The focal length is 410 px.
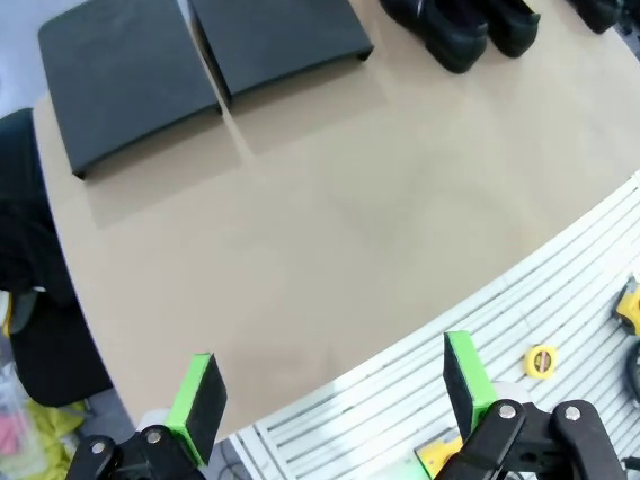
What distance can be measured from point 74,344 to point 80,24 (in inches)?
31.83

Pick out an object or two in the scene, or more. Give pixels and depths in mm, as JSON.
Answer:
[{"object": "stand", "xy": [127, 67], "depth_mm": 469}]

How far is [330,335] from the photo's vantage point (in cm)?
49.5

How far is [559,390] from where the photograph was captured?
0.63 m

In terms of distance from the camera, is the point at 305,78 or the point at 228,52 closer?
the point at 228,52

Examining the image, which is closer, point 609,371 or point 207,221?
point 207,221

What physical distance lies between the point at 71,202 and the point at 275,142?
12.00 inches

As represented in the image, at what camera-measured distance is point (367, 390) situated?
24.28 inches

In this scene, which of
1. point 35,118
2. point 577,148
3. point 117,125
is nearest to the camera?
point 117,125

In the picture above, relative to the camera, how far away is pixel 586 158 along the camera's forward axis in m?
0.60

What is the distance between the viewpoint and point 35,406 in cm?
110.4

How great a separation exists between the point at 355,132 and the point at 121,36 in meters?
0.36

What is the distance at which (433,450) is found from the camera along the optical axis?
554mm

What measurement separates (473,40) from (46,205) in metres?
0.91

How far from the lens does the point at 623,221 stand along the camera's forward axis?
729 millimetres

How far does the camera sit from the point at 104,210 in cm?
50.9

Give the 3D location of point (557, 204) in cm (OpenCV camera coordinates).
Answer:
(37.2, -5.5, 56.9)

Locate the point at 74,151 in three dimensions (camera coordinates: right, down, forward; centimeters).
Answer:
(-31.6, -11.3, 45.5)
